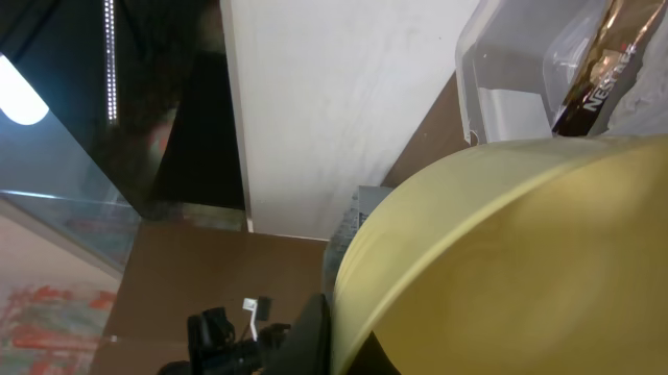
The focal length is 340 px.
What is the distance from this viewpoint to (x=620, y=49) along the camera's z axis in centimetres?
23.6

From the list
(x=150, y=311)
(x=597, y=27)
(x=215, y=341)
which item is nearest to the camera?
(x=597, y=27)

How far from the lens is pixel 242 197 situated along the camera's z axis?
1.041 metres

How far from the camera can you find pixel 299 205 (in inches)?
41.98

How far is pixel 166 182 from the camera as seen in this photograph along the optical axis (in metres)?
1.004

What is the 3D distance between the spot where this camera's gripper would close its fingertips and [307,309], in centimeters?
1.6

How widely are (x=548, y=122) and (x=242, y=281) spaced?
1.138 metres

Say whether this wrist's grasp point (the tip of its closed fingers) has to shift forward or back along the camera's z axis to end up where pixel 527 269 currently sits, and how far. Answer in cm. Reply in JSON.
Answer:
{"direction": "forward", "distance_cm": 3.8}

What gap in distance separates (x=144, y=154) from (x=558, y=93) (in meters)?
0.907

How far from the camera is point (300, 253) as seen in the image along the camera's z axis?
1301 mm

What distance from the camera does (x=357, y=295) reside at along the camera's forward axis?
0.076 metres

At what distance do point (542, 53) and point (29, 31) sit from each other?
0.785 meters

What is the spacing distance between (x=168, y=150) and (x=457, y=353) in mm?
871

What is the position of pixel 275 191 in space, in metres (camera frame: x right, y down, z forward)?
(-0.164, 0.012, 0.992)

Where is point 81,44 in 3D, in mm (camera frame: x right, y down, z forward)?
(-441, -253, 594)

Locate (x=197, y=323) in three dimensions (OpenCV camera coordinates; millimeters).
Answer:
(-252, 259, 637)

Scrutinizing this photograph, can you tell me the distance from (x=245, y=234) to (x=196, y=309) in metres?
0.311

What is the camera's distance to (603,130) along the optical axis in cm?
26.2

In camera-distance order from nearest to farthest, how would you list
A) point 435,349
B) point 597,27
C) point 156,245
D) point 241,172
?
point 435,349, point 597,27, point 241,172, point 156,245

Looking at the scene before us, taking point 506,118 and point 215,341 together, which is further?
point 215,341

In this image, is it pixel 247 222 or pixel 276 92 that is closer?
pixel 276 92

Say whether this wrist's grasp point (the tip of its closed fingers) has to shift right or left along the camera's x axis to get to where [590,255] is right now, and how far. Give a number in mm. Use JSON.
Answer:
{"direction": "right", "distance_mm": 98}

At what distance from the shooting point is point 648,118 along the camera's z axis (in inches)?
8.84

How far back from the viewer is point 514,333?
0.452 ft

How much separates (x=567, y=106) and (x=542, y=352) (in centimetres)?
20.9

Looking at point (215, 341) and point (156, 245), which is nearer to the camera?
point (215, 341)

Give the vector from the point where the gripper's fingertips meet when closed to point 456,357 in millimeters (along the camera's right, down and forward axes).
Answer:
(51, 34, 41)
